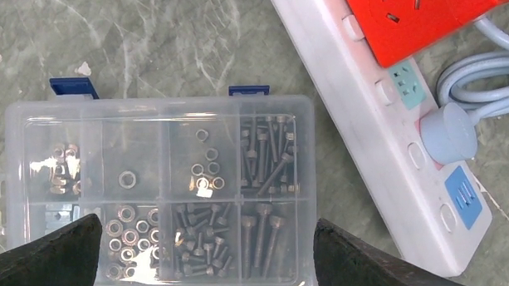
<question>If I draw an arrow from the gripper to the plug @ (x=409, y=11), does it point right or left?</question>
<answer>right</answer>
<question>If this photo were flipped vertically, which side would the plug be on, left or right?</question>
<answer>right</answer>
<question>Could a small rightward step, from the camera's view, help line the gripper up with the white power strip?</question>
<answer>yes</answer>
<question>Sweeping upward from the bottom border of the picture, would the plug be reached before the white power strip?</question>
<answer>no</answer>
